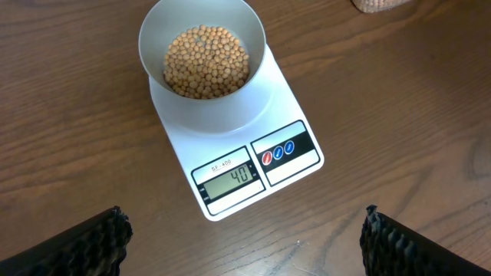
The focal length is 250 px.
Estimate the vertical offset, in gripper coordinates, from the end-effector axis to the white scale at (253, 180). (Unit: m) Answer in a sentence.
The gripper should go 0.094 metres down.
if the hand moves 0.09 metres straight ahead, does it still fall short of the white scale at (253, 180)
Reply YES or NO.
YES
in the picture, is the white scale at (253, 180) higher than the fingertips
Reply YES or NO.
YES.
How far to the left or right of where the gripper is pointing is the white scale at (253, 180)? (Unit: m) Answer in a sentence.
That's 0.007 metres right.
